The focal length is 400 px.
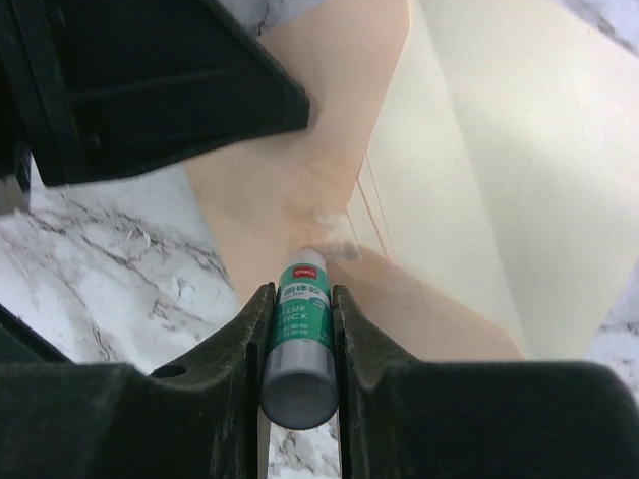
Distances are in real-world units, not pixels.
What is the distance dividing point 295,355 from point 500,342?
0.099 metres

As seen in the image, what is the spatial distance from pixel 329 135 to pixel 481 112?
56mm

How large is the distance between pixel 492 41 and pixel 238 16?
0.094m

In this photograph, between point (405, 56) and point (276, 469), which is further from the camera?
point (276, 469)

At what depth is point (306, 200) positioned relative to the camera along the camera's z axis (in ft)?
0.539

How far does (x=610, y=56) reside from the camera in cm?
12.5

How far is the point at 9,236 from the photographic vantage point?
21.8cm

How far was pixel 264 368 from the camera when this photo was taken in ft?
0.338

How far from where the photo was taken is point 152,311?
0.203 metres

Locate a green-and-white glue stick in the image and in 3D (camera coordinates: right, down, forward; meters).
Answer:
(299, 331), at (-0.005, 0.025, 0.107)

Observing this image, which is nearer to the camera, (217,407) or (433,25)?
(217,407)

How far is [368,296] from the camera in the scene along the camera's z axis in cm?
16.7

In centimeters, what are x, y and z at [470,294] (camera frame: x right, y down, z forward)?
(6.0, 2.2, 15.6)

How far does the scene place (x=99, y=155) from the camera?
0.109 metres

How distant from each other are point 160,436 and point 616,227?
15.4cm

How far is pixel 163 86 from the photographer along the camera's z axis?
4.44 inches

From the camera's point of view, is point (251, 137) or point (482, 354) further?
point (482, 354)

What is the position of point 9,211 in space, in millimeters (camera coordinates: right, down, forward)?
(-65, -6, 84)
